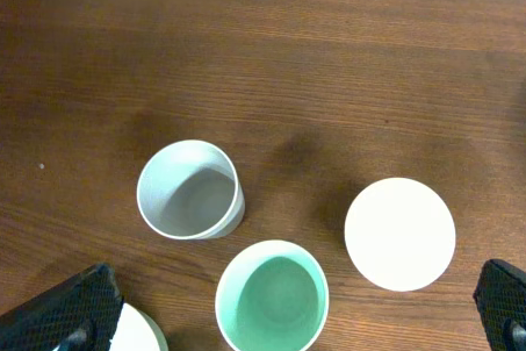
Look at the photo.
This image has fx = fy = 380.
<question>Sweeping your eyes right to left across the picture, which one do you see second, the white cup at x=188, y=192 or the mint green cup at x=273, y=288?</question>
<answer>the white cup</answer>
<question>Project the centers of the mint green cup at x=273, y=288 and the white cup at x=188, y=192 onto the image's horizontal axis. Which end of the resulting interval, right or left, comes from the white cup at x=188, y=192?</question>
<answer>left</answer>
<question>Sorting the white cup at x=188, y=192 and the mint green cup at x=273, y=288 by pixel row counted from the top, largest first, which ends up first in the list: the white cup at x=188, y=192 or the mint green cup at x=273, y=288?</question>
<answer>the mint green cup</answer>
<question>Turn the image a quarter turn anticlockwise: which of the mint green cup at x=273, y=288 or the white cup at x=188, y=192 is then nearer the right-hand edge?</question>
<answer>the mint green cup</answer>
